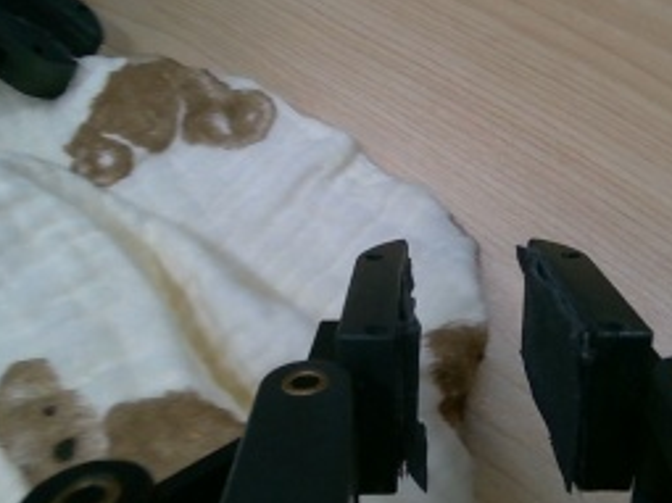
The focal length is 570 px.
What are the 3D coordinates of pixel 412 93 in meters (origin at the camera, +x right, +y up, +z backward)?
(0.026, 0.052, -0.187)

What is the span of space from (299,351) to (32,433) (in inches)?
2.23

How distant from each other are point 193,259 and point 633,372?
0.121 meters

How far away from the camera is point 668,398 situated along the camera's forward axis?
0.061 m

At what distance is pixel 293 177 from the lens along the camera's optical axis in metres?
0.178

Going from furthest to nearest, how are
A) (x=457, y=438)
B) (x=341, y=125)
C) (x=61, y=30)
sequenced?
(x=61, y=30) → (x=341, y=125) → (x=457, y=438)

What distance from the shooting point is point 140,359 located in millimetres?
135

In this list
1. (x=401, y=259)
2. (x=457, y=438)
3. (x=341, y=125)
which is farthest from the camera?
(x=341, y=125)

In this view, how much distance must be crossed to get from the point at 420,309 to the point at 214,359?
51 mm

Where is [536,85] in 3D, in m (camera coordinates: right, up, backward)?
(0.065, 0.054, -0.179)

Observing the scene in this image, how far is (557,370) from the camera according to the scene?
0.077m

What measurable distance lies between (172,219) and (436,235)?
0.256 feet

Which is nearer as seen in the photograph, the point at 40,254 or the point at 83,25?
the point at 40,254

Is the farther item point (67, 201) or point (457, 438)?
point (67, 201)

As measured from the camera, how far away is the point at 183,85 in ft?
0.635

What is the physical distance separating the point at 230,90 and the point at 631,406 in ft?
0.543

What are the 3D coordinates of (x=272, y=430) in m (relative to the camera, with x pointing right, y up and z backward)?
(-0.007, -0.019, -0.063)

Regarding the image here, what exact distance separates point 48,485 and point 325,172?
0.126 m

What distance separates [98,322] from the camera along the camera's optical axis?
0.466ft

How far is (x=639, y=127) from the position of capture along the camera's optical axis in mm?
163

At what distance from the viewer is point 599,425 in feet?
0.228

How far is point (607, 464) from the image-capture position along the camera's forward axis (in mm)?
71

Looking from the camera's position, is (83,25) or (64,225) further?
(83,25)
